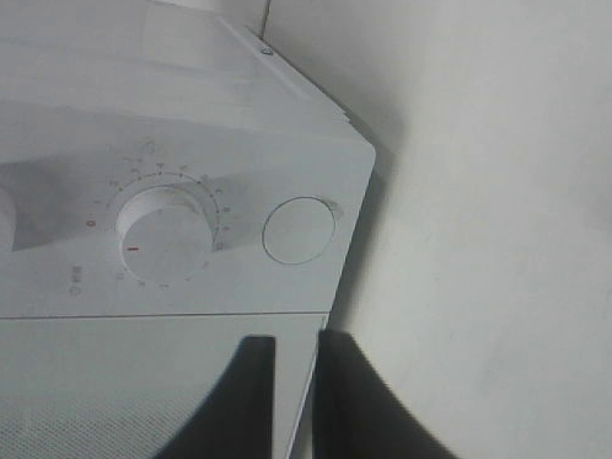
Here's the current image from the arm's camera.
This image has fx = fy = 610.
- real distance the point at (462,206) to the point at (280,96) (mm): 118
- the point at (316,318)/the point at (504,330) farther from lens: point at (316,318)
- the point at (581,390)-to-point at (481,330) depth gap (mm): 43
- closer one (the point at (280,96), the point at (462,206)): point at (462,206)
